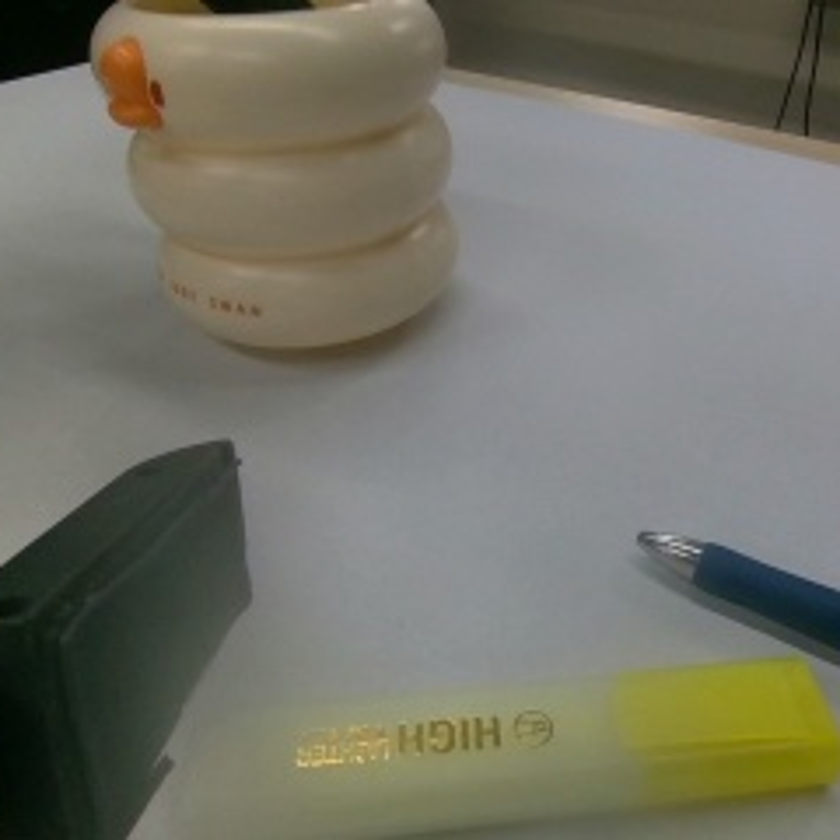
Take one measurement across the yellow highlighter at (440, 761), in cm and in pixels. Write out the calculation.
True size ~ 12.2 cm
Endpoints: (181, 789), (835, 720)
Size in pixels = sqrt((835 - 181)**2 + (789 - 720)**2) = 658 px
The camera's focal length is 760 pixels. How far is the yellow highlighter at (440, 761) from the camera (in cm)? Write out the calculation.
Distance from the camera = focal length * true size / size in pixels = 760 * 12.2 / 658 = 14.1 cm
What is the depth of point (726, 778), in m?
0.135
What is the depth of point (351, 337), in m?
0.246
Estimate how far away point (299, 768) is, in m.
0.131
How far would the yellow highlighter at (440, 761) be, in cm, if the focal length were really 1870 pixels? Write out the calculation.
Distance from the camera = focal length * true size / size in pixels = 1870 * 12.2 / 658 = 34.7 cm
